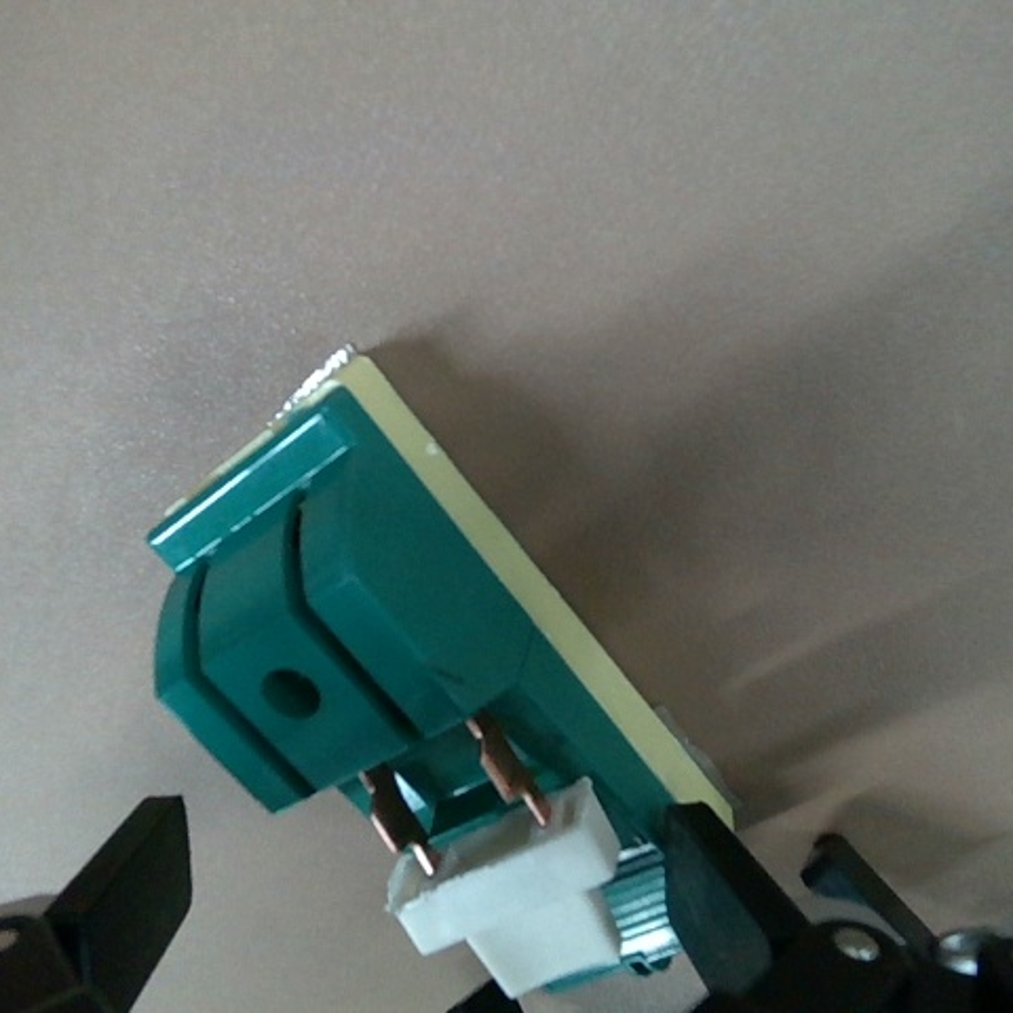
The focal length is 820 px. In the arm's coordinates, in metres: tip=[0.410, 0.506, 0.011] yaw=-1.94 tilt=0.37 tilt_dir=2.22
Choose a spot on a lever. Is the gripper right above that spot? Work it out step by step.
Lever: pixel (522, 897)
Where the gripper would land: (444, 764)
Gap right in the image ~ 0.023 m
Gap up in the image ~ 0.013 m (as if seen from straight overhead; perspective puts the point's pixel below the landing spot)
Image right, in the arm's axes = (cos(yaw), sin(yaw)) = (cos(-1.94), sin(-1.94)) = (-0.361, -0.933)
Image up, in the arm's axes = (-sin(yaw), cos(yaw)) = (0.933, -0.361)
Move = gap right * image right + gap up * image up = 0.023 * (-0.361, -0.933) + 0.013 * (0.933, -0.361) = (0.004, -0.026) m
New position = tip + move = (0.410, 0.506) + (0.004, -0.026) = (0.414, 0.480) m
Distance to move = sqrt(0.004**2 + (-0.026)**2) = 0.026 m
Lined up (within 0.02 m)? 0.026 >= 0.02, so no
